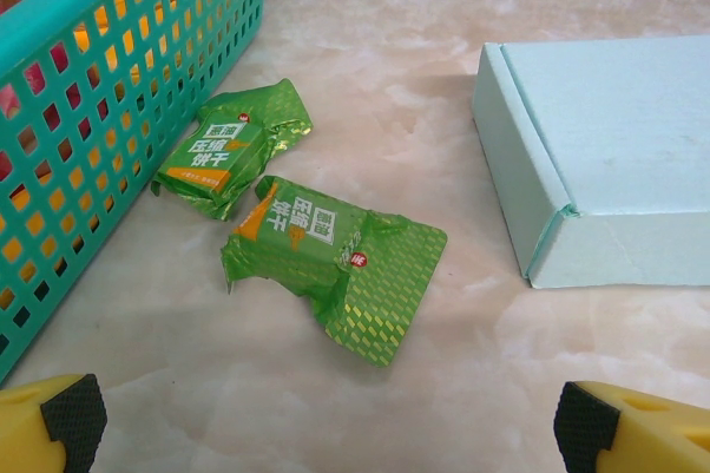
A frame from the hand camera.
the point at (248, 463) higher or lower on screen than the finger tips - lower
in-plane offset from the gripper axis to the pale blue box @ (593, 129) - right: 9.7 cm / up: 3.2 cm
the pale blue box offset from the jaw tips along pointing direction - 9.9 cm
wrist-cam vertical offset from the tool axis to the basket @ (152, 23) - up: 6.7 cm
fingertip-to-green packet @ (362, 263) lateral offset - right: 1.3 cm
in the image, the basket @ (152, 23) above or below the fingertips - above
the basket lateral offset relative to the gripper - left: 6.5 cm
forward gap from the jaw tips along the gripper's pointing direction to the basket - 11.8 cm
